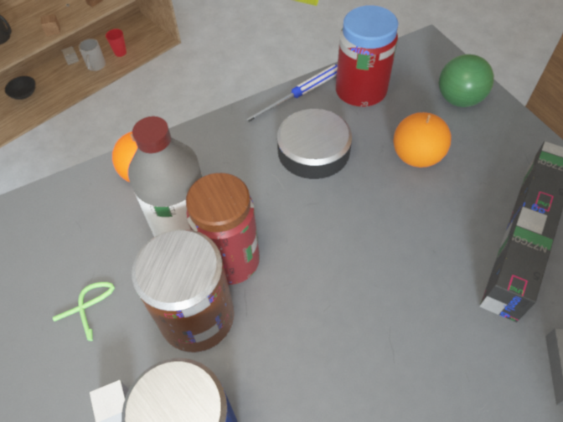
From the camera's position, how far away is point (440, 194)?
22.89 inches

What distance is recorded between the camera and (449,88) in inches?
24.41

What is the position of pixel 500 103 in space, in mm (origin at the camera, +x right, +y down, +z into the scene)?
(271, -133, 655)

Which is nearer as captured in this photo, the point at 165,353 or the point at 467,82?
the point at 165,353

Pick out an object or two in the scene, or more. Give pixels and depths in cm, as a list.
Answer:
- ball (466, 80): 60.6 cm
- bottle (162, 175): 43.9 cm
- jar (366, 55): 58.4 cm

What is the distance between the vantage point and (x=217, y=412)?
0.352 metres

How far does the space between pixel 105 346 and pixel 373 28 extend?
0.437m

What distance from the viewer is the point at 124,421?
35.0cm

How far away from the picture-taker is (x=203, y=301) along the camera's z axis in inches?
15.91

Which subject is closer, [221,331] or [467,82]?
[221,331]

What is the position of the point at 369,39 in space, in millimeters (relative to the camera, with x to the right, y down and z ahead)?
(95, -187, 569)

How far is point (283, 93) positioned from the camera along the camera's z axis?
2.215 ft

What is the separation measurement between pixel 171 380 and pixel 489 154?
0.444 m

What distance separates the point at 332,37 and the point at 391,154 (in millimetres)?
1496

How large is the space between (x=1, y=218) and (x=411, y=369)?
0.469 m

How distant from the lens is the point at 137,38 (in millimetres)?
2003

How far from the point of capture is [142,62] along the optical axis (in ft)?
6.312
